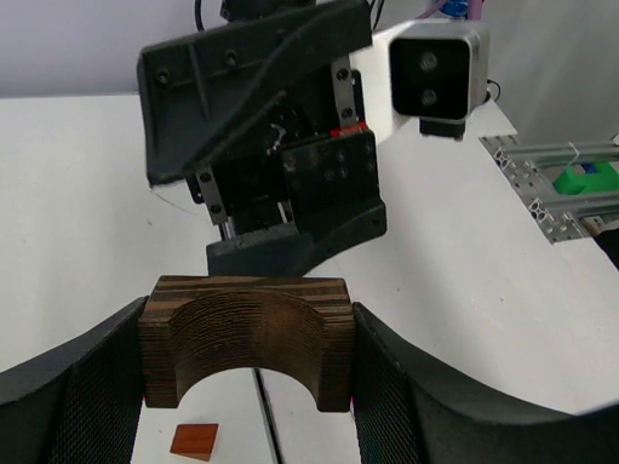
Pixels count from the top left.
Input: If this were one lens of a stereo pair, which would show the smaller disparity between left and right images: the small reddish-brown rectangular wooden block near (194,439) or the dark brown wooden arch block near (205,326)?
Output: The small reddish-brown rectangular wooden block.
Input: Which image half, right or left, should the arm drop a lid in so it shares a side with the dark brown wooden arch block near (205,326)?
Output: Left.
